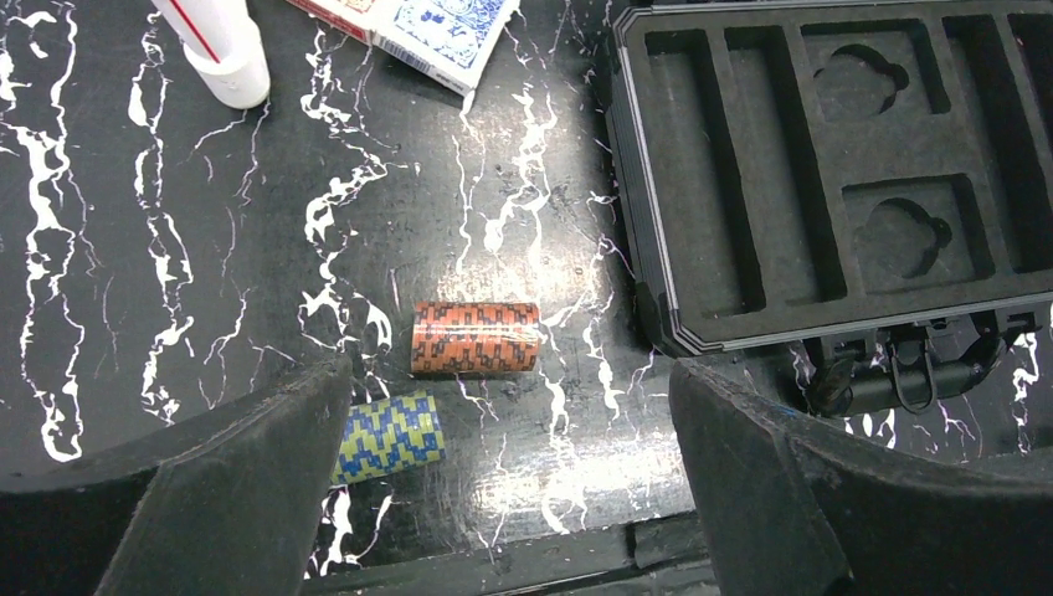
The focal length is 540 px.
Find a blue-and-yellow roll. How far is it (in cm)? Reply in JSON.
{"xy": [393, 441], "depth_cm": 27.2}
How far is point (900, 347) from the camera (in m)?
0.33
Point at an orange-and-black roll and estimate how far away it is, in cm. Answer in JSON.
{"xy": [473, 338], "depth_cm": 28.6}
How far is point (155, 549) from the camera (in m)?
0.07
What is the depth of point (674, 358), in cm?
31.3
